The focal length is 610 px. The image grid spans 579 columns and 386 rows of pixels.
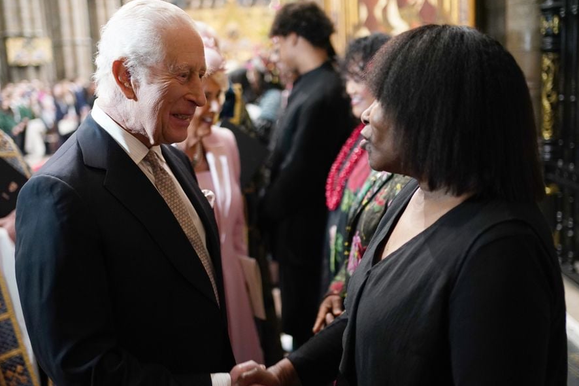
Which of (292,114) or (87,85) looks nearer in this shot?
(292,114)

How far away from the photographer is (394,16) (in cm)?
642

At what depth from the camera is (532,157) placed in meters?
1.19

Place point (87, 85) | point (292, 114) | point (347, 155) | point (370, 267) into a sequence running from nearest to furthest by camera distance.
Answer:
point (370, 267) < point (347, 155) < point (292, 114) < point (87, 85)

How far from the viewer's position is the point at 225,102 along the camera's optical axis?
12.0ft

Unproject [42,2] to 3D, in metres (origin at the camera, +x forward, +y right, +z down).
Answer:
(27.66, -11.44, -8.81)

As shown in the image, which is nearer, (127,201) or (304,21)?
(127,201)

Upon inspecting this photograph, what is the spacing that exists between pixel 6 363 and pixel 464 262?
8.14ft

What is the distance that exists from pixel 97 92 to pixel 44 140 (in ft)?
43.1

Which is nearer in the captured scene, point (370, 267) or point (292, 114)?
point (370, 267)

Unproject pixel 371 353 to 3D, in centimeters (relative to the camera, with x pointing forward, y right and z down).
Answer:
(125, 17, 33)

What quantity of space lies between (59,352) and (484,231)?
0.98 metres

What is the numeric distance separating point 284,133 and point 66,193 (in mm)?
2130

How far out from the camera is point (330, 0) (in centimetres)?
843

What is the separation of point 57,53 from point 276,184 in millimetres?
25100

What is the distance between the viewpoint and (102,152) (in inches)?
59.6

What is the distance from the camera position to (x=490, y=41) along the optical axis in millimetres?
1194

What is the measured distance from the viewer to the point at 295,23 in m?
3.49

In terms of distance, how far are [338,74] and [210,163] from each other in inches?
42.4

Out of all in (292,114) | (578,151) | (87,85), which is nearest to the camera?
(292,114)

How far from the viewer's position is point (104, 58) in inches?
61.3

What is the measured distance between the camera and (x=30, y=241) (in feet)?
4.52

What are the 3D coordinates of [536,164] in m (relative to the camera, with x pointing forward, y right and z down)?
(1.20, 0.48, -0.06)
